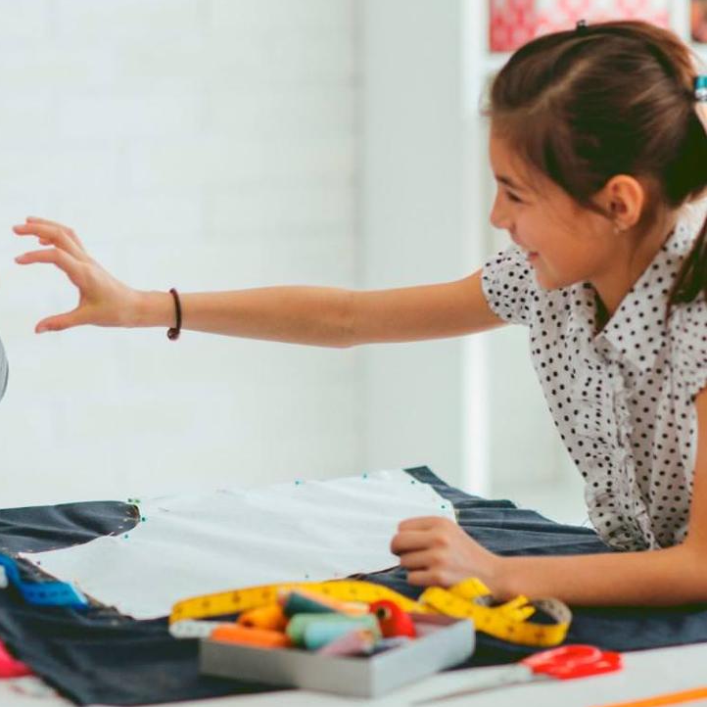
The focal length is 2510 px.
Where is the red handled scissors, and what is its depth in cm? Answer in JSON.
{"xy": [545, 669], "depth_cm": 176.8}
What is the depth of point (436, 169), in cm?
372.5
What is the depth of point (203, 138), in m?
3.773
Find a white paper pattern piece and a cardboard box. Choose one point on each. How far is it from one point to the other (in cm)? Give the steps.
White paper pattern piece: at (245, 539), depth: about 209.5 cm
Cardboard box: at (347, 670), depth: about 171.5 cm
Offset across the image: about 7.5 cm
Depth offset = 209.5 - 171.5 = 38.0 cm
Total distance = sqrt(offset across the image^2 + depth offset^2) = sqrt(7.5^2 + 38.0^2) = 38.7 cm
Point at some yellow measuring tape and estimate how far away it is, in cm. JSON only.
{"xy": [431, 600], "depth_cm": 186.7}
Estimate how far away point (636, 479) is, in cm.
210.1
